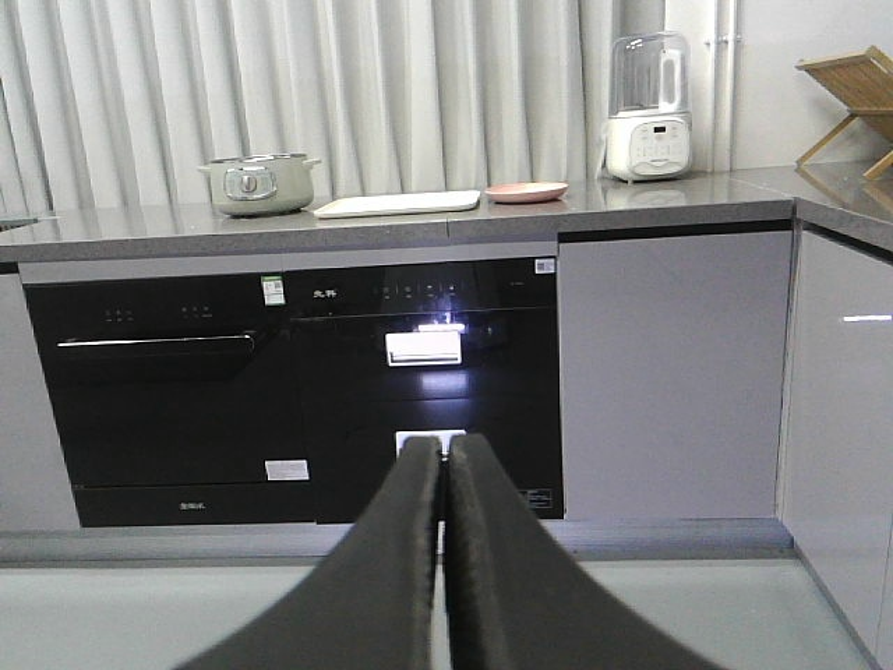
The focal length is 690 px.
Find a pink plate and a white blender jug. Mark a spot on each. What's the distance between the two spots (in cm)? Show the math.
Pink plate: pixel (525, 191), depth ~ 168.2 cm
White blender jug: pixel (650, 112), depth ~ 177.0 cm
Difference in the image plane ~ 39.5 cm
Depth difference = 177.0 - 168.2 = 8.8 cm
Distance = sqrt(difference in the image plane**2 + depth difference**2) = sqrt(39.5**2 + 8.8**2) = 40.5 cm
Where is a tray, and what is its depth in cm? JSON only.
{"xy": [396, 204], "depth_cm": 167.8}
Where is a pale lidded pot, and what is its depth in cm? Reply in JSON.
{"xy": [257, 183], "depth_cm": 163.1}
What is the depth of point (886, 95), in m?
1.616
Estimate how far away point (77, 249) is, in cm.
151.5
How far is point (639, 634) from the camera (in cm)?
6.4
